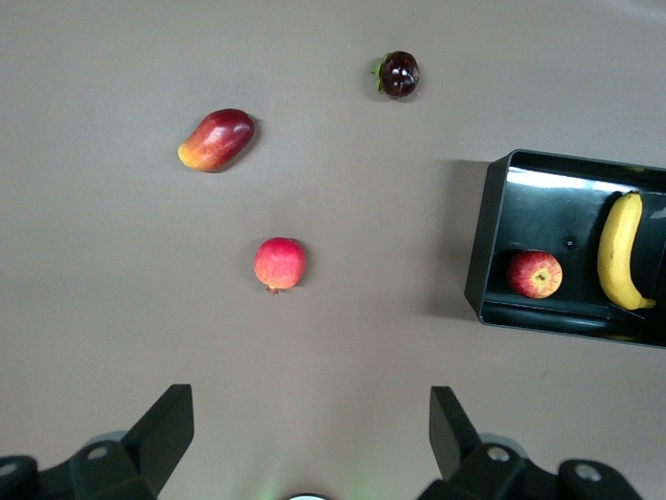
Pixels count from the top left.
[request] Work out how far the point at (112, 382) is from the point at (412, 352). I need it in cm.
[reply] Around 52.5 cm.
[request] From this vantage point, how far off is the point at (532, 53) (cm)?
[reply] Around 59.8 cm.
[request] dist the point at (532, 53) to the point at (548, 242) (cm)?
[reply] Around 28.8 cm.
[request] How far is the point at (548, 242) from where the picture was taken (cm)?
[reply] Around 64.3 cm.
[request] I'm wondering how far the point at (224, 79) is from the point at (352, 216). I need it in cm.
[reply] Around 28.7 cm.
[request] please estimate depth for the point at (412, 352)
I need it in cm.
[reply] Around 67.9 cm.
